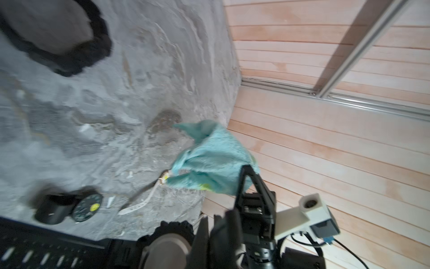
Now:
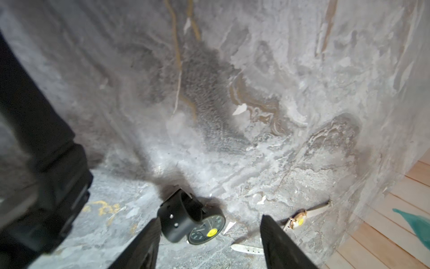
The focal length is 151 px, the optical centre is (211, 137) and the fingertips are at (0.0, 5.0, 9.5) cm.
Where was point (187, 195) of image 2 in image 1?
[56, 195]
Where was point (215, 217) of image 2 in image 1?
[91, 197]
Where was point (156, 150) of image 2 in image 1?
[20, 170]
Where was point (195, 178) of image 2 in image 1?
[65, 178]
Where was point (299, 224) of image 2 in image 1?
[165, 179]
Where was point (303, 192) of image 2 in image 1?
[160, 160]
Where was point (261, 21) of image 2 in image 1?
[79, 80]
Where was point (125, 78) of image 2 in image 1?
out of view
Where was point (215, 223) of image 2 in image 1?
[94, 200]
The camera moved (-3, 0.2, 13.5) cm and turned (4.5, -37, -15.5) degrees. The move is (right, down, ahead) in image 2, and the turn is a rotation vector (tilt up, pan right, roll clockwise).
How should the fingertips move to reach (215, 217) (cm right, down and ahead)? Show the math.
Same point in image 1: (91, 197)
Lens distortion: small
Without the rotation = (91, 197) rotated by (-4.5, 37, 15.5) degrees = (195, 179)
Parallax in y = 179 - 217 = -38 px
Pixels from centre = 179 - 137 = 42 px
Depth = (focal length * move down - pixels from centre * move ahead) / parallax = (151 * 0.2 - 42 * 13.5) / (-38) = (30.2 - 567) / (-38) = -536.8 / (-38) = 14.1 cm
Right of the camera ~ 0.4 cm
Down from the camera ~ 7.0 cm
From the fingertips = (right, down, depth) - fingertips = (0.4, 7.0, 14.1) - (0.0, 5.0, 9.5) = (0.4, 2.0, 4.6) cm
Between the fingers? no
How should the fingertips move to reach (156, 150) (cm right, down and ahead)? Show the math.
Same point in image 1: (20, 170)
Lens distortion: small
Without the rotation = (20, 170) rotated by (-4.5, 37, 15.5) degrees = (168, 145)
Parallax in x = 168 - 156 = 12 px
Pixels from centre = 168 - 211 = -43 px
Depth = (focal length * move right - pixels from centre * move ahead) / parallax = (151 * (-3) - (-43) * 13.5) / 12 = (-453 - (-580.5)) / 12 = 127.5 / 12 = 10.6 cm
Right of the camera = (x - centre x) * depth / focal length = (156 - 211) * 10.6 / 151 = -3.9 cm
Down from the camera = (y - centre y) * depth / focal length = (150 - 137) * 10.6 / 151 = 0.9 cm
From the fingertips = (right, down, depth) - fingertips = (-3.9, 0.9, 10.6) - (0.0, 5.0, 9.5) = (-3.9, -4.1, 1.1) cm
Between the fingers? no
